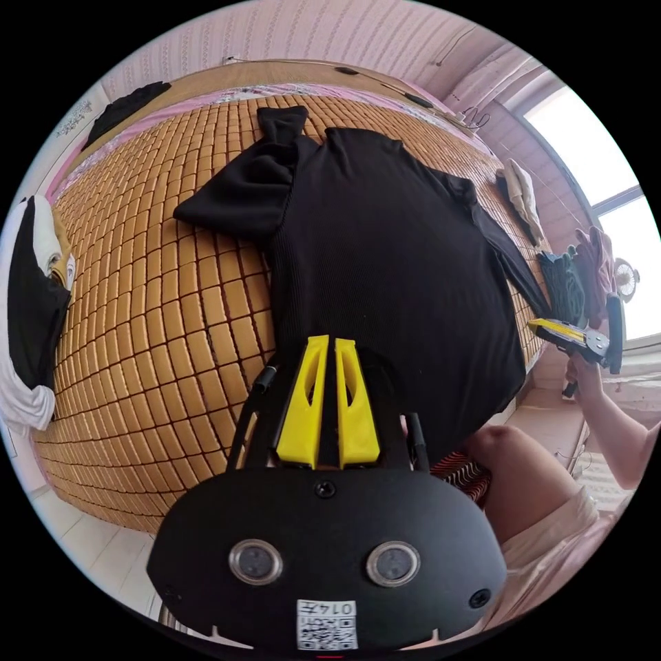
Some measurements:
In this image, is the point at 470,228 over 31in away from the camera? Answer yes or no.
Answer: no
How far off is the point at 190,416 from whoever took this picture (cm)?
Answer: roughly 17.9cm
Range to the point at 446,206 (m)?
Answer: roughly 0.318m
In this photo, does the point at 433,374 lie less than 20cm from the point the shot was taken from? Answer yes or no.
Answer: no
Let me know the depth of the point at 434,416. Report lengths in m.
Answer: roughly 0.255m
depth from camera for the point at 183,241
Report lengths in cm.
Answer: roughly 19.5cm
